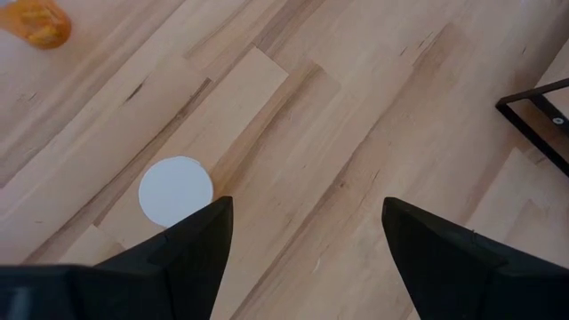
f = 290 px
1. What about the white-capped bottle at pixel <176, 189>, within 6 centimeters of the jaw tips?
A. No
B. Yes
A. No
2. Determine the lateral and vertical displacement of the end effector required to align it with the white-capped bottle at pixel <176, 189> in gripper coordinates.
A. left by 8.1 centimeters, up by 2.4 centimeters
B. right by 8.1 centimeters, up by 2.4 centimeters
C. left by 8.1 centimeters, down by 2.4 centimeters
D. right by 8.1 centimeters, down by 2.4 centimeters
C. left by 8.1 centimeters, down by 2.4 centimeters
